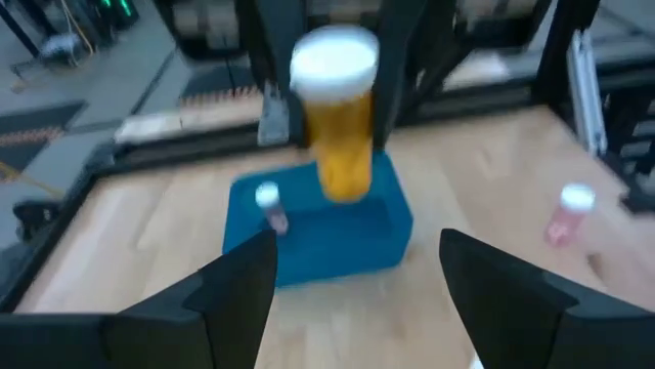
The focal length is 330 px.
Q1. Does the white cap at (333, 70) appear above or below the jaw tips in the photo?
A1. above

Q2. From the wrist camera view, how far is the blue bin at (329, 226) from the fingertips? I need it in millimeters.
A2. 295 mm

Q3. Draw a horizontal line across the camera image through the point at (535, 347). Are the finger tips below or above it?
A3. above

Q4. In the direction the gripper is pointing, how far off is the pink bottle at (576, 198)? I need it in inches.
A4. 7.3 in

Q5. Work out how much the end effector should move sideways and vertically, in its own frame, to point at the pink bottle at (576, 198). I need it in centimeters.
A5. right 21.6 cm; down 5.7 cm

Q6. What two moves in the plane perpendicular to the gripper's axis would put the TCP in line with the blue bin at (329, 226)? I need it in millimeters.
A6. left 13 mm; down 125 mm

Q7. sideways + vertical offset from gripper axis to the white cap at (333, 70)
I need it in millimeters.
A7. left 9 mm; up 55 mm

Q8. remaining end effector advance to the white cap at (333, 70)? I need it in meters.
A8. 0.008 m

